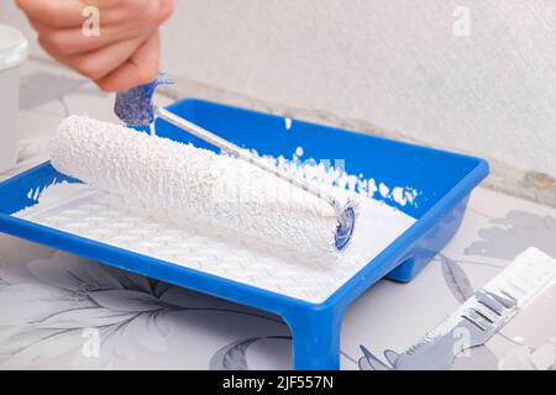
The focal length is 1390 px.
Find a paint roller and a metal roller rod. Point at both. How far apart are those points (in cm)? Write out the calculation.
Paint roller: pixel (200, 179), depth ≈ 98.4 cm
Metal roller rod: pixel (247, 157), depth ≈ 98.5 cm
Difference in the image plane ≈ 3.7 cm
Depth difference = 98.5 - 98.4 = 0.1 cm
Straight-line distance = √(difference in the image plane² + depth difference²) = √(3.7² + 0.1²) = 3.7 cm
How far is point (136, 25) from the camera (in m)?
0.83
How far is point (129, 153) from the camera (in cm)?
101.5
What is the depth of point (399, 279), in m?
1.02
